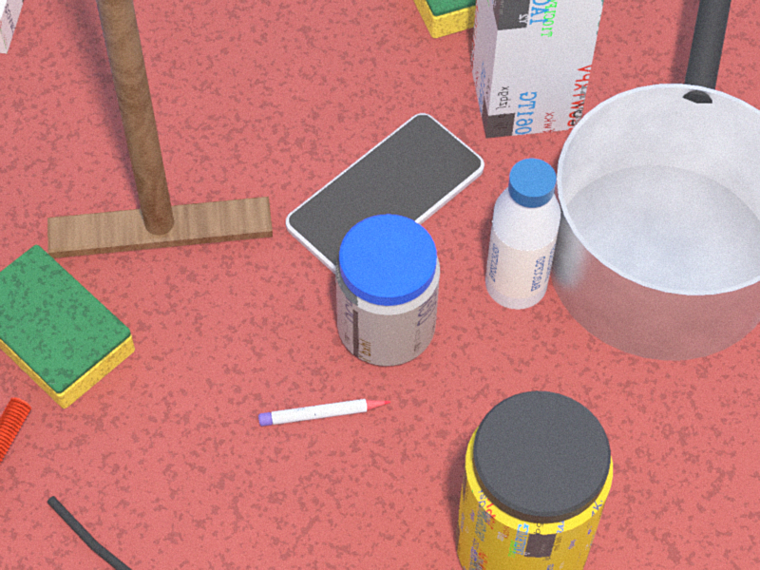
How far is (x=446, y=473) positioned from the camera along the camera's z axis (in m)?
1.08

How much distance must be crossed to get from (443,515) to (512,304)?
0.540ft

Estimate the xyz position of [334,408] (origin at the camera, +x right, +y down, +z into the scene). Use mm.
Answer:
(-30, 84, 1095)

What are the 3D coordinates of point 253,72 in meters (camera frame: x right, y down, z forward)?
(-0.098, -0.163, 1.249)

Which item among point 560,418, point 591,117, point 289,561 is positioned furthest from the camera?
point 591,117

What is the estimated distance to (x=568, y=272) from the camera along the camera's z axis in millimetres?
1108

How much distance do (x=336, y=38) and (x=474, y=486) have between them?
1.510ft

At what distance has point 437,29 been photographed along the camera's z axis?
1.26 meters

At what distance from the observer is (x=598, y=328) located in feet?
3.68

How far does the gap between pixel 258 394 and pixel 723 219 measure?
36.1 cm

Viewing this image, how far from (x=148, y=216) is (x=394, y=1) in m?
0.29

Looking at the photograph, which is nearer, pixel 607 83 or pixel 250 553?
pixel 250 553

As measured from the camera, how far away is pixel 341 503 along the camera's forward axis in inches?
42.09

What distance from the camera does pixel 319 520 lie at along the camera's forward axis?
1.06 m

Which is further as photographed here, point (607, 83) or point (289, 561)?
point (607, 83)

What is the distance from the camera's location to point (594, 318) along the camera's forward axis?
111.6 centimetres

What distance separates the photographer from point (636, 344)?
1.11 m

